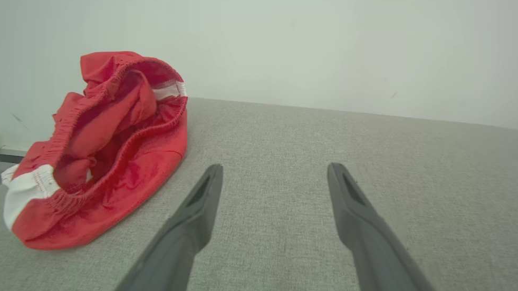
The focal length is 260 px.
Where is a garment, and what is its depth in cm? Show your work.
Location: (103, 148)
Edges: (36, 248), (163, 61)
Size in pixels = sqrt((163 - 36)^2 + (248 - 61)^2) = 226 px
Actual size: about 20.4 cm
Distance from the camera = focal length * actual size / size in pixels = 260 * 20.4 / 226 = 23.5 cm
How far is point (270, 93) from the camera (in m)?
0.64
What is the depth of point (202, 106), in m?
0.44
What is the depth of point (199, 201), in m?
0.09
